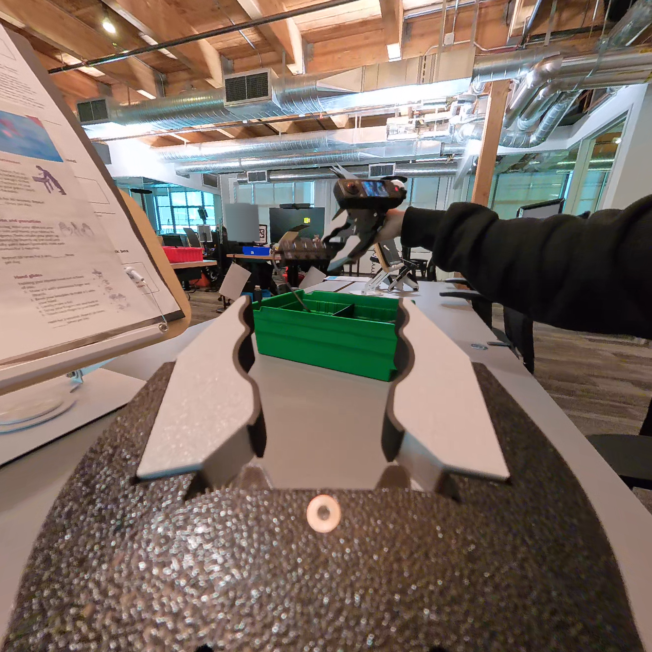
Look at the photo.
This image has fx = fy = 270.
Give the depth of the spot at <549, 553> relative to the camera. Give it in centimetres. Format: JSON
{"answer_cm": 4.8}
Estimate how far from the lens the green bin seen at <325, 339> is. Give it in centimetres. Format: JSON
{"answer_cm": 46.9}
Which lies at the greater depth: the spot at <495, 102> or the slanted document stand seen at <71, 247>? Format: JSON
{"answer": "spot at <495, 102>"}
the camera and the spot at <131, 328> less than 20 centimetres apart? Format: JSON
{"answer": false}
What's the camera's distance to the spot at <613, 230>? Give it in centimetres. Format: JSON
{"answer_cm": 32.1}
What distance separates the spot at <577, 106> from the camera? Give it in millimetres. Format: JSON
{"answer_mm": 3678}
